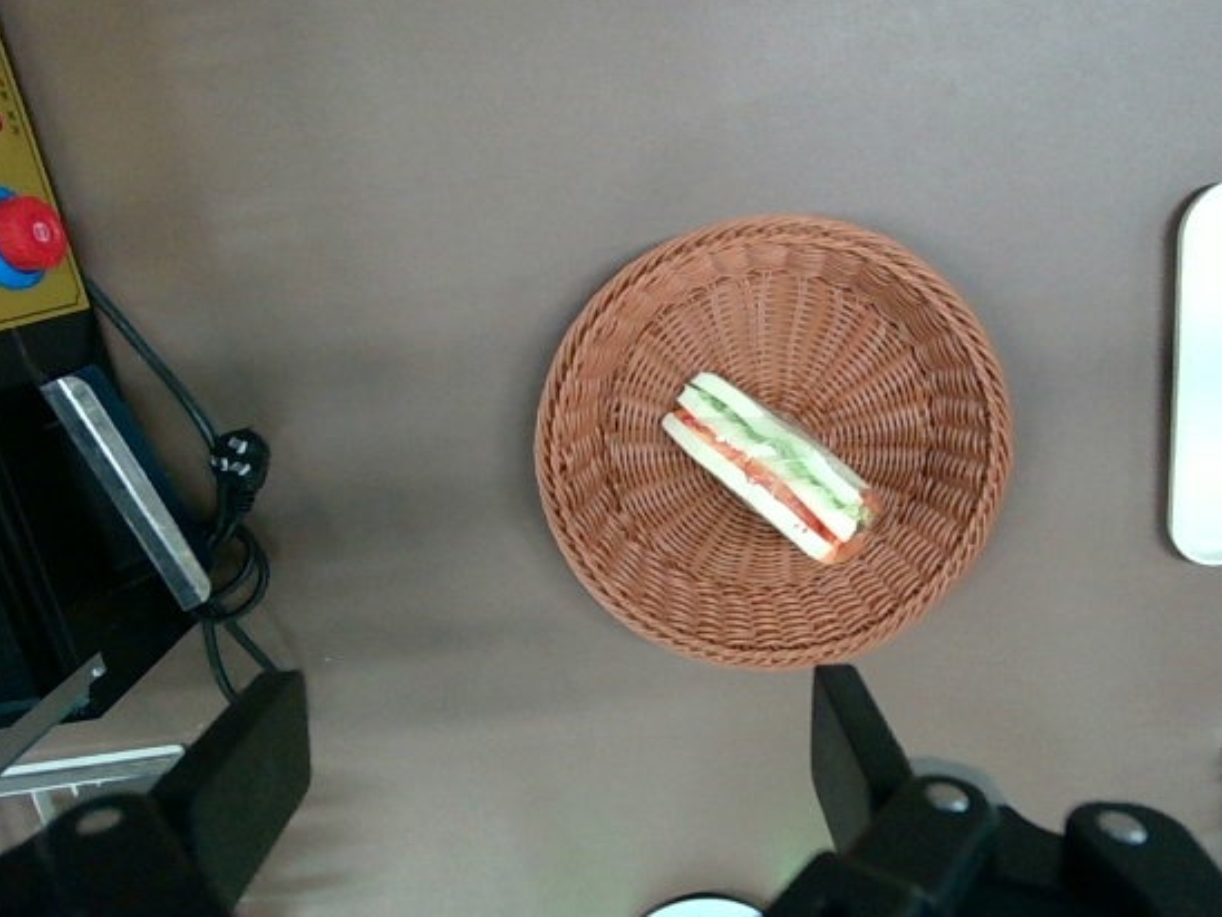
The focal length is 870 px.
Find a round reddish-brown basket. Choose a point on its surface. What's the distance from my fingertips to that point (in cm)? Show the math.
Where the fingertips would meet: pixel (606, 670), depth ≈ 16.3 cm
Round reddish-brown basket: pixel (815, 313), depth ≈ 55.3 cm
Ahead = object depth − fingertip depth = 55.3 − 16.3 = 39.0 cm
Right of the fingertips ≈ 10.4 cm
Down from the fingertips ≈ -10.3 cm
Total distance = √(ahead² + right² + down²) = √(39.0² + 10.4² + (-10.3)²) = 41.7 cm
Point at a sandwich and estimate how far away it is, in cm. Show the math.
Pixel: (761, 454)
Edges: (743, 501), (802, 431)
Size in the image = √((802 − 743)² + (501 − 431)²) = 92 px
Actual size ≈ 5.3 cm
Distance from the camera = focal length × actual size ÷ size in the image = 870 × 5.3 ÷ 92 = 50.1 cm
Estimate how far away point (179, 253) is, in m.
0.553
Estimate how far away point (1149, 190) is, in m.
0.547
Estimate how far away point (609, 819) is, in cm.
66.9
